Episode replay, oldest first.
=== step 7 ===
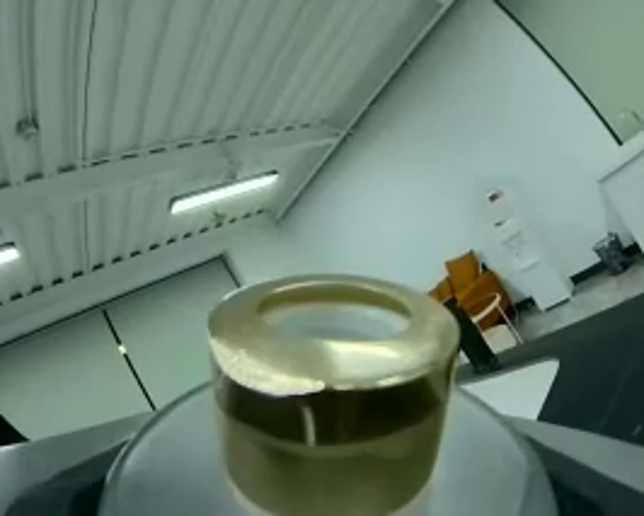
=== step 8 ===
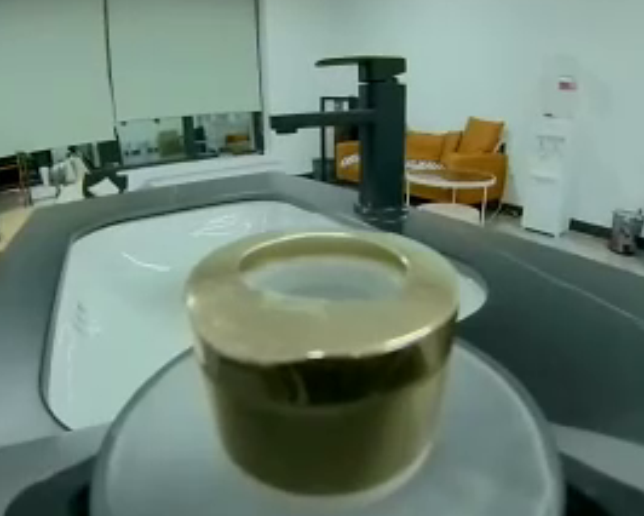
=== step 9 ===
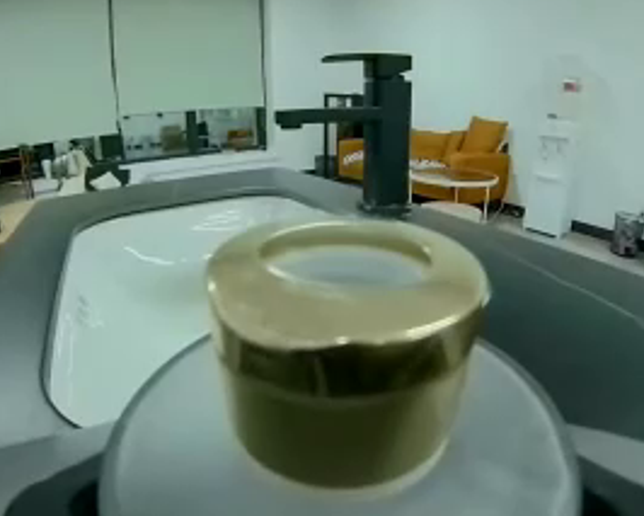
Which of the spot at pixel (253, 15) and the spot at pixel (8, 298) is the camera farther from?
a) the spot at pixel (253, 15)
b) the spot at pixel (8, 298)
a
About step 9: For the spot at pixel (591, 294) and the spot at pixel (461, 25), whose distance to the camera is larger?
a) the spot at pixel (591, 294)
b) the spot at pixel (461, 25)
b
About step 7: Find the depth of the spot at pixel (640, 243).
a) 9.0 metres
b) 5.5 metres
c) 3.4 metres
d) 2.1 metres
d
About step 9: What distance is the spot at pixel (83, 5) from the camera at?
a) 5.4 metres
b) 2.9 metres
b
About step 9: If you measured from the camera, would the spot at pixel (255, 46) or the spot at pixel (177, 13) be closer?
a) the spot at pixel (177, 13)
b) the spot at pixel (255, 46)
a
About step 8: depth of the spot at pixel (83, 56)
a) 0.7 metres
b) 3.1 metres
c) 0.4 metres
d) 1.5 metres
b
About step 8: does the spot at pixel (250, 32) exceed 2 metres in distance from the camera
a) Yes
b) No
a
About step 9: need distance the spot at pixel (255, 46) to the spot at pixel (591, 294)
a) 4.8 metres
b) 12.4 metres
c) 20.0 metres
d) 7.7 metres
a
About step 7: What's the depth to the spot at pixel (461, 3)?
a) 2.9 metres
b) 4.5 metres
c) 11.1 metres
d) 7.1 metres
a
